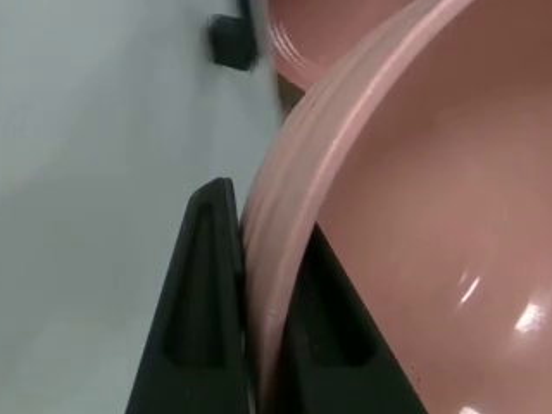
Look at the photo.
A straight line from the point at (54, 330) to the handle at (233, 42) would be 0.119m long.
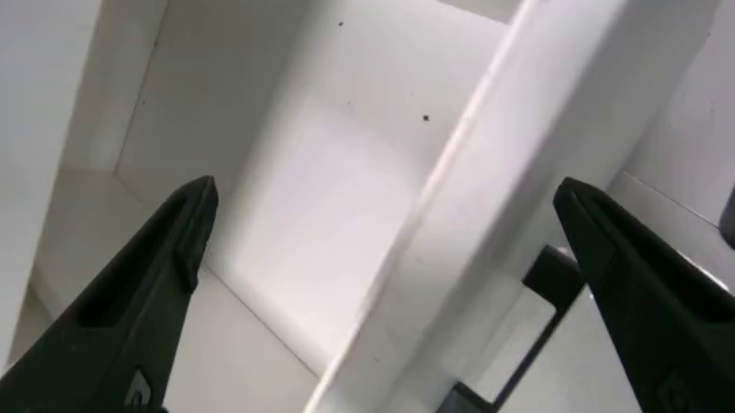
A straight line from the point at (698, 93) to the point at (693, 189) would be 0.073m long.
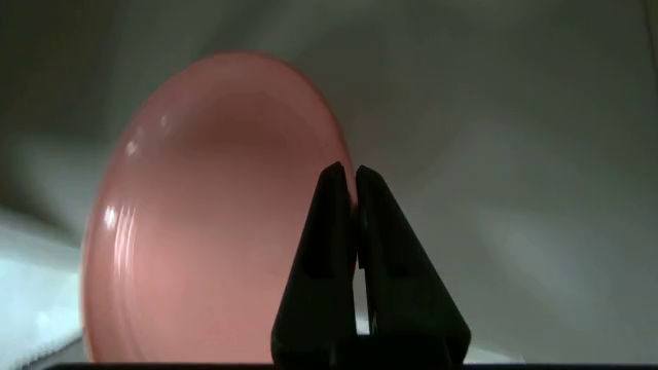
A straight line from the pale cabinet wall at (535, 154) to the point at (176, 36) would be 0.312m long.
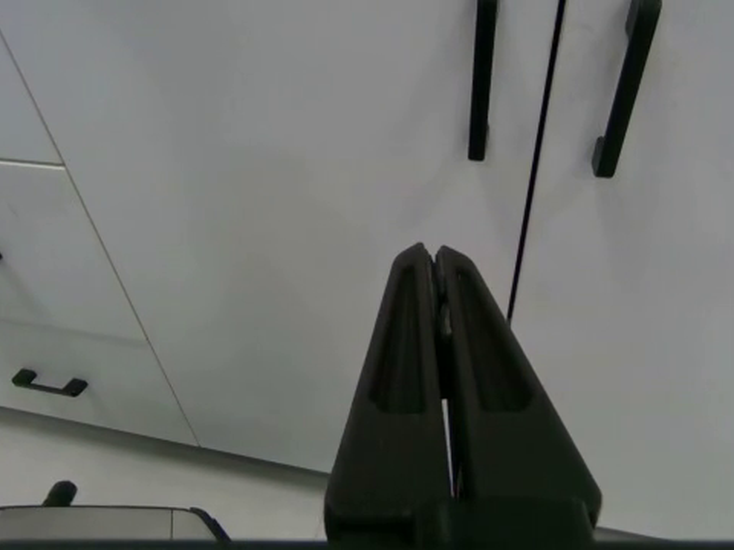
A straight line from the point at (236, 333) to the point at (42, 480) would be 0.534m long.
